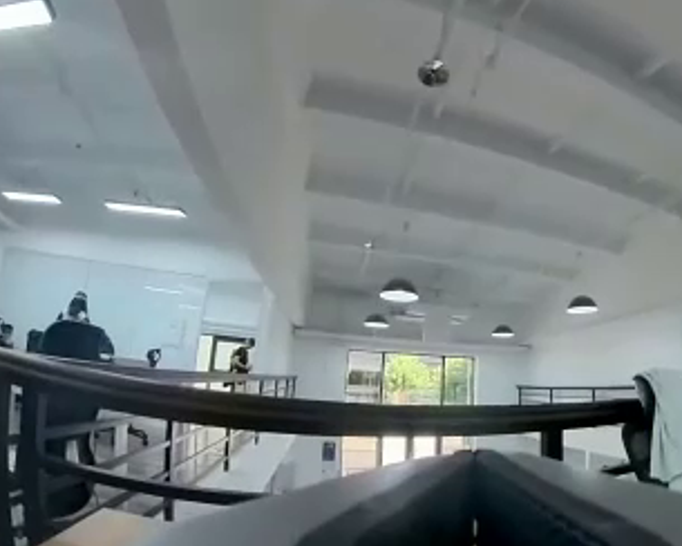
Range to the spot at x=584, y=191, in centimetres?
Around 362.8 centimetres.
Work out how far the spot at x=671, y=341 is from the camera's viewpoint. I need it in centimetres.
Around 330.1 centimetres.
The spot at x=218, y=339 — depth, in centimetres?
Around 518.9 centimetres.
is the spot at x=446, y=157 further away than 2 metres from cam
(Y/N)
Y.
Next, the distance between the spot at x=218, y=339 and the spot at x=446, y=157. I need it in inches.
Around 160.7 inches.
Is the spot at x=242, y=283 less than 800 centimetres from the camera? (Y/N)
Y.
